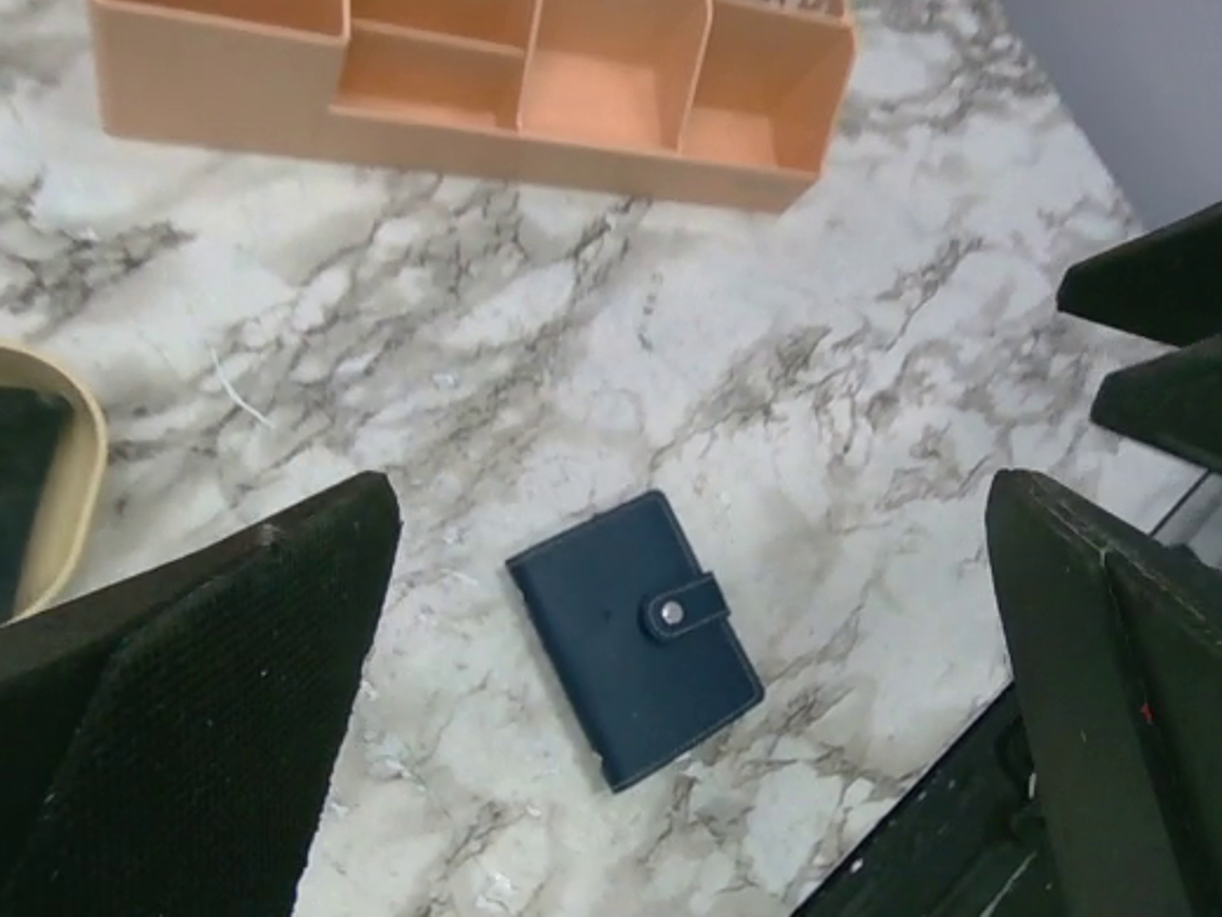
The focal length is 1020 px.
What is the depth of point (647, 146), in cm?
51.0
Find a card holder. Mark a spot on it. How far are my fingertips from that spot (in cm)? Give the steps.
Where the fingertips would meet: pixel (690, 493), depth ~ 14.9 cm
Card holder: pixel (630, 612), depth ~ 43.0 cm
Ahead = object depth - fingertip depth = 43.0 - 14.9 = 28.1 cm
Right of the fingertips ~ -3.9 cm
Down from the fingertips ~ 8.5 cm
Straight-line distance = sqrt(ahead**2 + right**2 + down**2) = sqrt(28.1**2 + (-3.9)**2 + 8.5**2) = 29.6 cm
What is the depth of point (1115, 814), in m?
0.105
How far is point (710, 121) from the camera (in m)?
0.557
